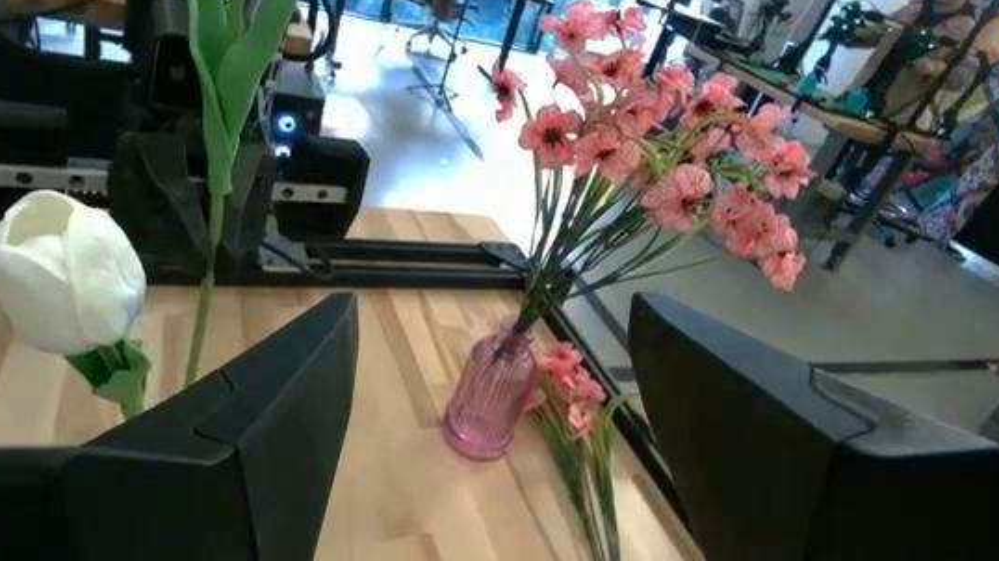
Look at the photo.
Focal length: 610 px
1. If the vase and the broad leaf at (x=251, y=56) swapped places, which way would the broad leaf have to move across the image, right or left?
right
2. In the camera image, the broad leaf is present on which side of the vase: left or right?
left
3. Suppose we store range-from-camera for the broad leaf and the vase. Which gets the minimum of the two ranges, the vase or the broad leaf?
the broad leaf
